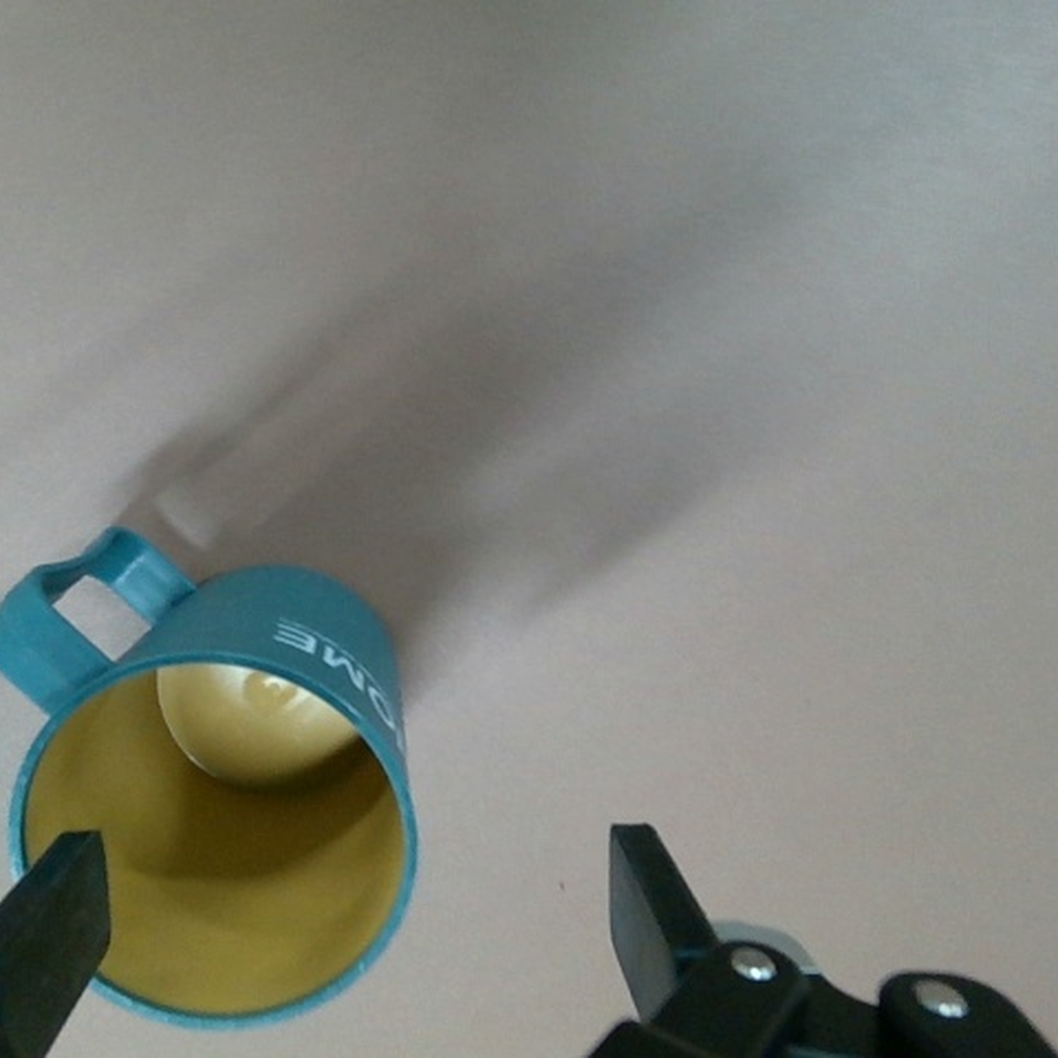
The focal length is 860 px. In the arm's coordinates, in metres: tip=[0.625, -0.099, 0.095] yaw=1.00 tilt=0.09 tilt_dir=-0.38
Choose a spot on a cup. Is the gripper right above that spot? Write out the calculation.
Cup: at (223, 847)
Where the gripper would land: (370, 662)
Offset right in the image ~ -0.039 m
Offset up in the image ~ -0.038 m
Image right, in the arm's axes = (cos(yaw), sin(yaw)) = (cos(1.00), sin(1.00)) = (0.540, 0.841)
Image up, in the arm's axes = (-sin(yaw), cos(yaw)) = (-0.841, 0.540)
Move = offset right * image right + offset up * image up = -0.039 * (0.540, 0.841) + (-0.038) * (-0.841, 0.540) = (0.011, -0.053) m
Target = tip + move = (0.625, -0.099) + (0.011, -0.053) = (0.636, -0.152) m
Distance to move = sqrt(0.011**2 + (-0.053)**2) = 0.054 m
Lined up (within 0.02 m)? 0.054 >= 0.02, so no
